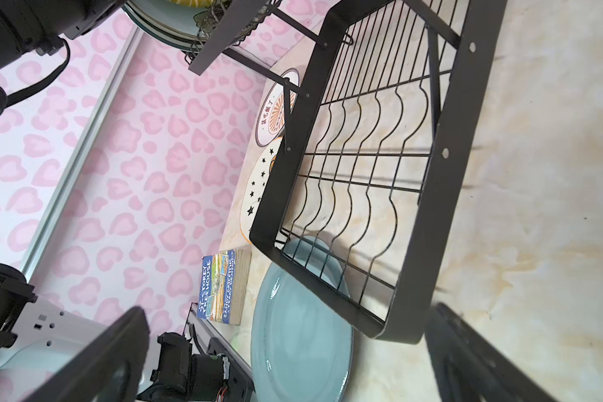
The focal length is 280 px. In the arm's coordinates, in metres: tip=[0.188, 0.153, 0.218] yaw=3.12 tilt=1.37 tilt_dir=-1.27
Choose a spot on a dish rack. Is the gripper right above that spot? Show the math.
Dish rack: at (363, 185)
Where the gripper would land: (555, 369)
Error right in the image ≈ -0.105 m
Error up in the image ≈ 0.199 m
Image right, in the arm's axes = (cos(yaw), sin(yaw)) = (cos(3.12), sin(3.12)) = (-1.000, 0.022)
Image up, in the arm's axes = (-sin(yaw), cos(yaw)) = (-0.022, -1.000)
Move = error right × image right + error up × image up = -0.105 × (-1.000, 0.022) + 0.199 × (-0.022, -1.000) = (0.101, -0.201) m
Goal = tip + move = (0.188, 0.153) + (0.101, -0.201) = (0.289, -0.048) m
Distance to move = √(0.101² + (-0.201)²) = 0.225 m
Lined up (within 0.02 m)? 0.225 ≥ 0.02, so no
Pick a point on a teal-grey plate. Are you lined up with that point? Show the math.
Teal-grey plate: at (301, 335)
Where the gripper would land: (555, 369)
Error right in the image ≈ -0.264 m
Error up in the image ≈ 0.064 m
Image right, in the arm's axes = (cos(yaw), sin(yaw)) = (cos(3.12), sin(3.12)) = (-1.000, 0.022)
Image up, in the arm's axes = (-sin(yaw), cos(yaw)) = (-0.022, -1.000)
Move = error right × image right + error up × image up = -0.264 × (-1.000, 0.022) + 0.064 × (-0.022, -1.000) = (0.263, -0.070) m
Goal = tip + move = (0.188, 0.153) + (0.263, -0.070) = (0.451, 0.083) m
Distance to move = √(0.263² + (-0.070)²) = 0.272 m
Lined up (within 0.02 m)? 0.272 ≥ 0.02, so no
